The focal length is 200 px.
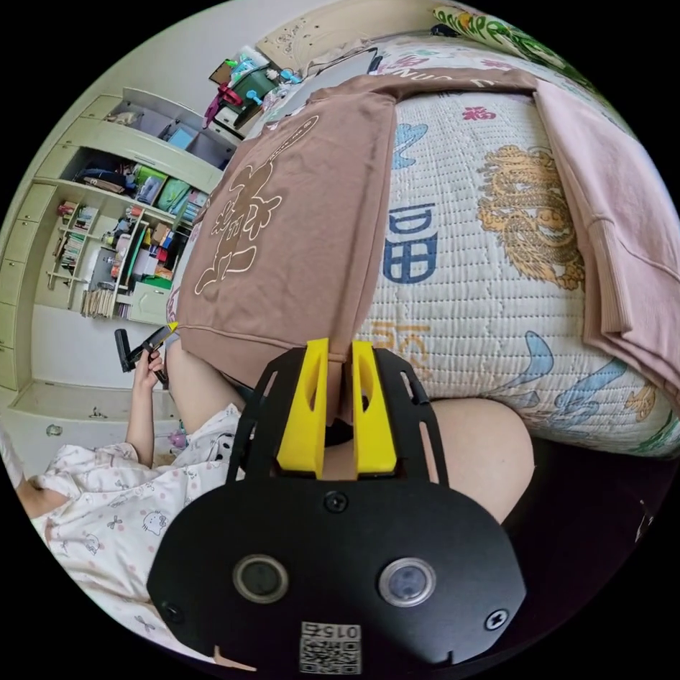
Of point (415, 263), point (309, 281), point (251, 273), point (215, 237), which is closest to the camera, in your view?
point (415, 263)

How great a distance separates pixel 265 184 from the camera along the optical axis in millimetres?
374

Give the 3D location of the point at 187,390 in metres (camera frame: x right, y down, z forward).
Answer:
(-0.513, 0.166, 0.551)

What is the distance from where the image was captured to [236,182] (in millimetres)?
526

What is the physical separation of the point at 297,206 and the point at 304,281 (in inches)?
5.75

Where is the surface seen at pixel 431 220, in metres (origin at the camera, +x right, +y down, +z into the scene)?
(0.101, -0.133, 0.189)

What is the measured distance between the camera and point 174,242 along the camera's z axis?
7.032 ft

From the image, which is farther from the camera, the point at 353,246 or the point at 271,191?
the point at 271,191

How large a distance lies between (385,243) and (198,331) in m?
0.470

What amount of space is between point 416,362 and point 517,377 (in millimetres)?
103

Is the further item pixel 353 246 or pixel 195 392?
pixel 195 392

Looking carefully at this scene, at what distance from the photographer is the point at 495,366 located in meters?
0.152

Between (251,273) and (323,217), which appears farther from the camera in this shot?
(251,273)

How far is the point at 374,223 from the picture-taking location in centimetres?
20.9

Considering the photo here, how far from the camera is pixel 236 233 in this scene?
0.403m

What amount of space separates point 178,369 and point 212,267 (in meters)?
0.390

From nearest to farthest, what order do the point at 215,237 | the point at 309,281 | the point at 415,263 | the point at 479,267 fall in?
the point at 479,267 < the point at 415,263 < the point at 309,281 < the point at 215,237

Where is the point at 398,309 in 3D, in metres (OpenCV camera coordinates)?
(0.061, -0.032, 0.204)

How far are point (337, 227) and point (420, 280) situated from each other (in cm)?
12.8

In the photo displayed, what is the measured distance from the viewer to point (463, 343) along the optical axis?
16.9 cm

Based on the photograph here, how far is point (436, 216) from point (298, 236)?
0.619 ft

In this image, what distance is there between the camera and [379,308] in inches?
8.54

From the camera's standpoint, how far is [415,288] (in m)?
0.194
